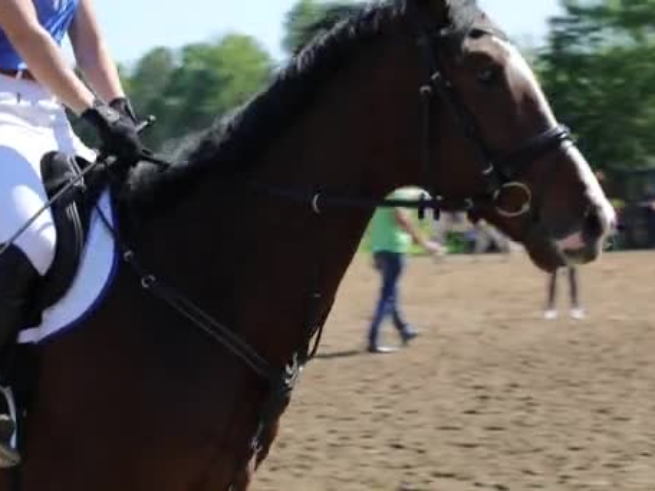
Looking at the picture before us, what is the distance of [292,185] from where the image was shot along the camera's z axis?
32.0 feet

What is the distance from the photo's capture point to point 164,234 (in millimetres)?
9945

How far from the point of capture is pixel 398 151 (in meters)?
9.49

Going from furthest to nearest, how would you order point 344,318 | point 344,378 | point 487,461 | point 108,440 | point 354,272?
point 354,272
point 344,318
point 344,378
point 487,461
point 108,440

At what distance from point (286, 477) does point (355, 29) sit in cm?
947

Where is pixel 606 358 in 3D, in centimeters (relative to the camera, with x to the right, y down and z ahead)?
(275, 111, 2902)

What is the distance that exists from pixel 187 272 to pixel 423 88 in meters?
1.12

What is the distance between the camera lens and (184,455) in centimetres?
936

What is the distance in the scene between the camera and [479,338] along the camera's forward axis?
34376 mm

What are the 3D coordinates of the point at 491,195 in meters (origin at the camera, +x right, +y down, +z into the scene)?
(0.51, -0.15, 9.08)

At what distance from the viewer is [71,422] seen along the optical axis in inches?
374

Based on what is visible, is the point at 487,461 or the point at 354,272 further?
the point at 354,272

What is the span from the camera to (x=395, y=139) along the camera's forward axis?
9469 millimetres

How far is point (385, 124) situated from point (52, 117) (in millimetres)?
1470

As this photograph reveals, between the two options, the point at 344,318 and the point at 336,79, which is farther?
the point at 344,318

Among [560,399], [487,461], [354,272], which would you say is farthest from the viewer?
[354,272]

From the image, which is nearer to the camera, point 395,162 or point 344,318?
point 395,162

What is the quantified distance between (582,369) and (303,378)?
283cm

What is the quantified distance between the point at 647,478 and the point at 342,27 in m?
8.65

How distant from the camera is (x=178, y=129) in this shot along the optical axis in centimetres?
1363

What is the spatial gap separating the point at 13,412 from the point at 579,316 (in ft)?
99.9

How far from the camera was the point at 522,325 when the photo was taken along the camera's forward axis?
3778 centimetres

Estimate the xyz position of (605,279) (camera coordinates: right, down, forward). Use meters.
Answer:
(5.20, 0.63, 55.25)
